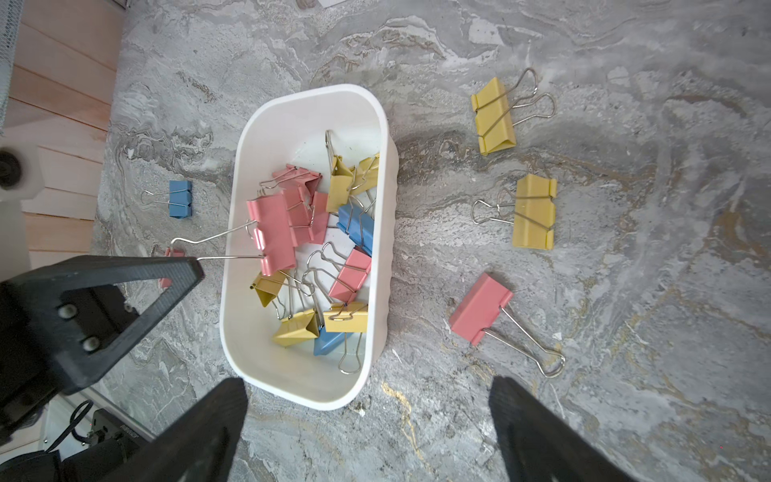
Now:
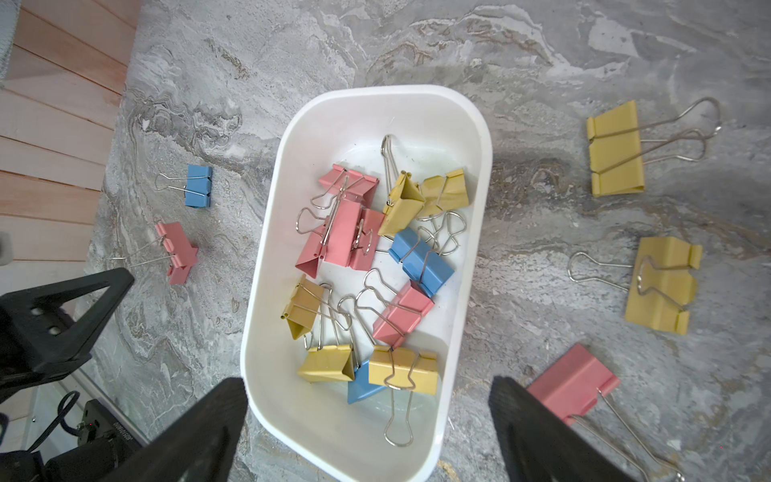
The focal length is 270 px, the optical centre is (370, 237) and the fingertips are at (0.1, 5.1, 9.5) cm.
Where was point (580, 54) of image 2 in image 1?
[464, 48]
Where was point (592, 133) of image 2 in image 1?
[475, 106]
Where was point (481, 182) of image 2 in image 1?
[381, 151]
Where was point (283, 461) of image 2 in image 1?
[269, 423]
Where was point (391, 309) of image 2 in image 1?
[341, 270]
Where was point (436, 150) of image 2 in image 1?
[363, 137]
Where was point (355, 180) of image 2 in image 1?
[305, 171]
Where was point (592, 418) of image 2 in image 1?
[499, 329]
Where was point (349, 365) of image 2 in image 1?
[314, 324]
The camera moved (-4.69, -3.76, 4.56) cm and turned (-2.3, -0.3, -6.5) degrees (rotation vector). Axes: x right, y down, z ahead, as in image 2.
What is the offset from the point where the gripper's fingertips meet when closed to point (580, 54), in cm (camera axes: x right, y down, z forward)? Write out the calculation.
Same point in image 1: (464, 48)
Lens distortion: small
Corrected for the turn = (464, 48) rotated by (2.3, 0.3, 6.5) degrees = (490, 43)
Parallax in x = 490 − 580 = -90 px
Pixels from centre = 490 − 370 = 120 px
Depth = (focal length × move right − pixels from centre × move ahead) / parallax = (270 × (-4.69) − 120 × 4.56) / (-90) = (-1266.3 − 547.2) / (-90) = -1813.5 / (-90) = 20.1 cm
Right of the camera ≈ 15.8 cm
Down from the camera ≈ -12.7 cm
Offset = (right, down, depth) − fingertips = (15.8, -12.7, 20.1) − (0.1, 5.1, 9.5) = (15.7, -17.8, 10.6) cm
Would closing now pinch that exact spot? no
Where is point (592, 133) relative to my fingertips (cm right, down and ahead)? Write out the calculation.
Same point in image 1: (475, 106)
Lens distortion: small
Corrected for the turn = (475, 106) rotated by (2.3, 0.3, 6.5) degrees = (494, 105)
Parallax in x = 494 − 592 = -98 px
Pixels from centre = 494 − 370 = 124 px
Depth = (focal length × move right − pixels from centre × move ahead) / parallax = (270 × (-4.69) − 124 × 4.56) / (-98) = (-1266.3 − 565.44) / (-98) = -1831.74 / (-98) = 18.7 cm
Right of the camera ≈ 15.5 cm
Down from the camera ≈ -6.8 cm
Offset = (right, down, depth) − fingertips = (15.5, -6.8, 18.7) − (0.1, 5.1, 9.5) = (15.4, -11.9, 9.2) cm
Would closing now pinch that exact spot? no
